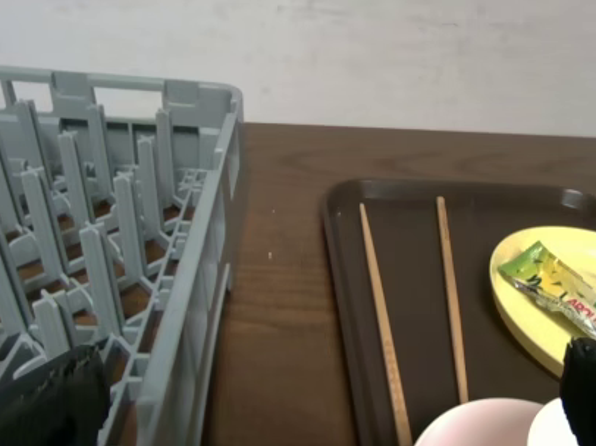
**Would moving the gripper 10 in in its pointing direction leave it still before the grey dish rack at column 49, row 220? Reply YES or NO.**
NO

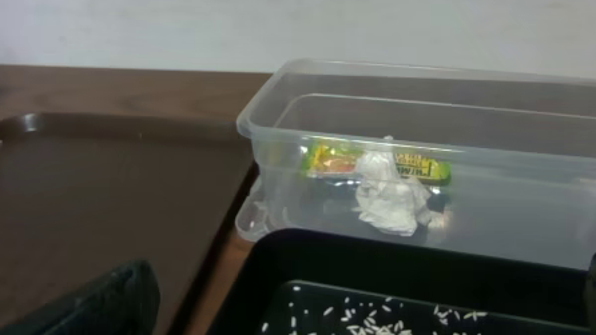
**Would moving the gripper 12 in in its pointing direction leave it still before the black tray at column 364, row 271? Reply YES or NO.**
NO

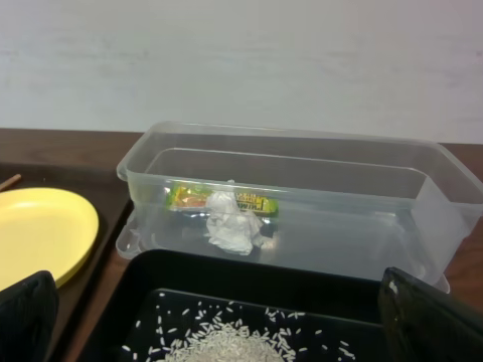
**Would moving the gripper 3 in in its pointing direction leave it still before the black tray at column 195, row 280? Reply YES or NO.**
YES

